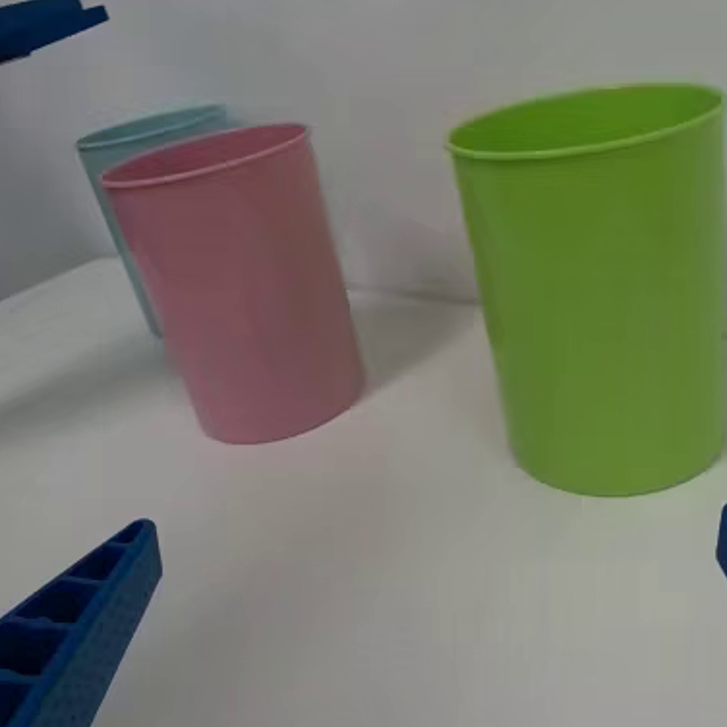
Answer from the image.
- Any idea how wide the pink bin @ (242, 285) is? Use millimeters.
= 140
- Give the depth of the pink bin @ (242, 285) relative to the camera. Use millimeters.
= 538
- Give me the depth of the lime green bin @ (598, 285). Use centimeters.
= 38.8
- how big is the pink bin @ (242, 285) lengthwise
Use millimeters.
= 262
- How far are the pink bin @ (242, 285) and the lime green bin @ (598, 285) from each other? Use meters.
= 0.265
